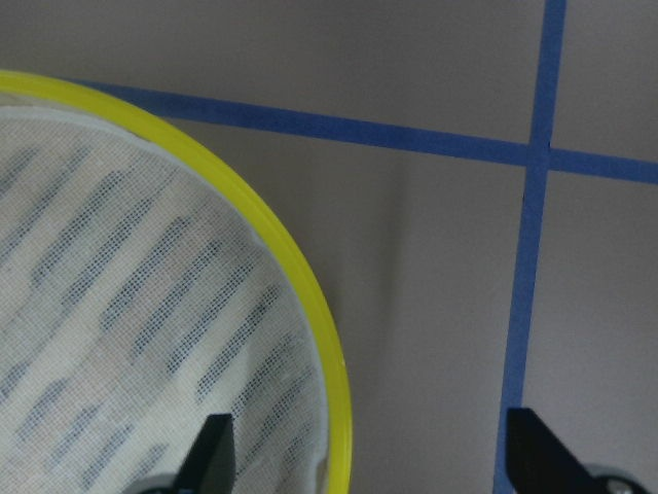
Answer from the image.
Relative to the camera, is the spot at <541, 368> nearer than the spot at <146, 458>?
No.
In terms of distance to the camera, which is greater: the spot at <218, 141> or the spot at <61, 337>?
spot at <218, 141>
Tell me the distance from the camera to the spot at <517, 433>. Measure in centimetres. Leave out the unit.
13.8
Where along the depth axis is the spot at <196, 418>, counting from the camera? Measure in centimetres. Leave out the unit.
17.4
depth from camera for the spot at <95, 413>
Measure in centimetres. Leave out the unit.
17.0
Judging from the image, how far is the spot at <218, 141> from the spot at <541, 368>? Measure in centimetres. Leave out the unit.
17.2
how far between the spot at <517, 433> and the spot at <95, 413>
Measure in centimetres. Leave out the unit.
14.3
